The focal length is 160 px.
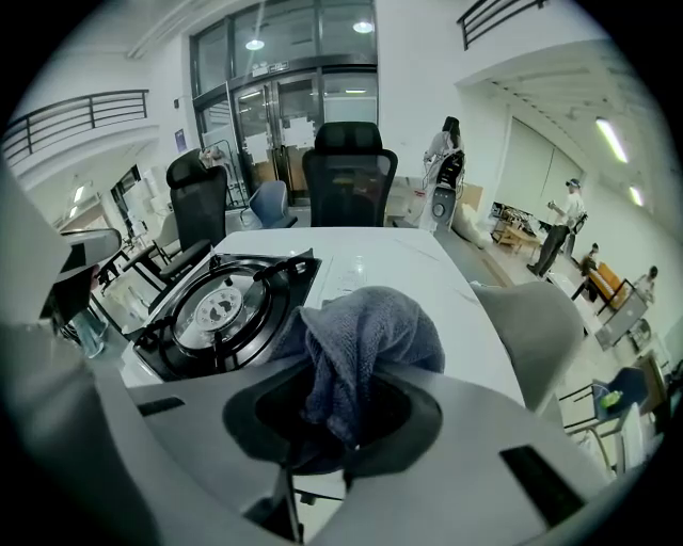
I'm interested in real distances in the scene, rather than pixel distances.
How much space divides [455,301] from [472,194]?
328.4cm

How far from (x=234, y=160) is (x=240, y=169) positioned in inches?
8.54

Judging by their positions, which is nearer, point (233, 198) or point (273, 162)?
point (273, 162)

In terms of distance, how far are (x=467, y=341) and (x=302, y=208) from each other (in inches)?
131.92

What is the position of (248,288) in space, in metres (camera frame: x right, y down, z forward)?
(-0.116, 0.015, 0.192)

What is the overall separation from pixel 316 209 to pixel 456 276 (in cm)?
81.9

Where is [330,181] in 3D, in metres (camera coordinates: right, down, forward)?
(-0.044, -0.532, 0.822)

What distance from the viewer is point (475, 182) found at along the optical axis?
6.797ft

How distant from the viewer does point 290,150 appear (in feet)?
7.878

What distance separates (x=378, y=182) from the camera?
80.0 centimetres

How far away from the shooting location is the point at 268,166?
8.468ft

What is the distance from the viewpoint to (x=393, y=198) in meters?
2.316

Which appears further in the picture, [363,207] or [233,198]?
[233,198]

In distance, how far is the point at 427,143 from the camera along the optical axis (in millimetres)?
1878

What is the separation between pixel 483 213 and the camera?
2.375m

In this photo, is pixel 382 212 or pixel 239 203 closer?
pixel 382 212

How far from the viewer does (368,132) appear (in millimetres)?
655
